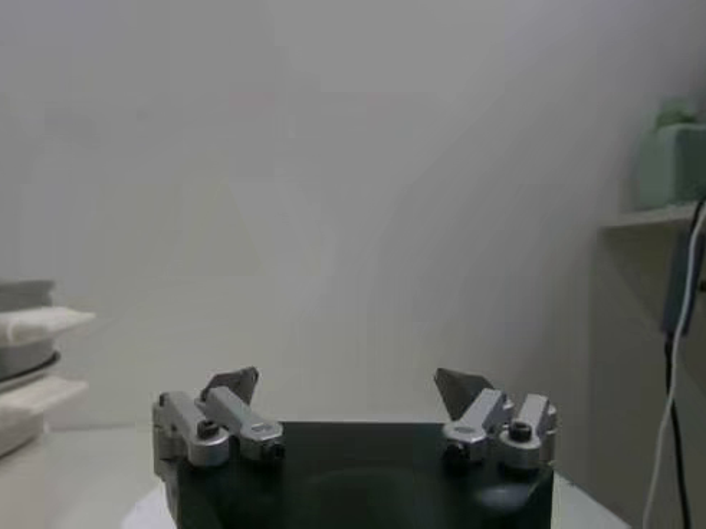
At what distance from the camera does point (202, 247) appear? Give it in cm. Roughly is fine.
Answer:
70 cm
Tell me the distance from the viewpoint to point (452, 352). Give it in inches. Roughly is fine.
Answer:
31 in
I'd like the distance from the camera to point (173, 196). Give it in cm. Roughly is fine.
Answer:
69 cm
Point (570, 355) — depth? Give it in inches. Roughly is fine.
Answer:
34 in
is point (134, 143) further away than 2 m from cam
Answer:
no
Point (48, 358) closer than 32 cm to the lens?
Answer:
no
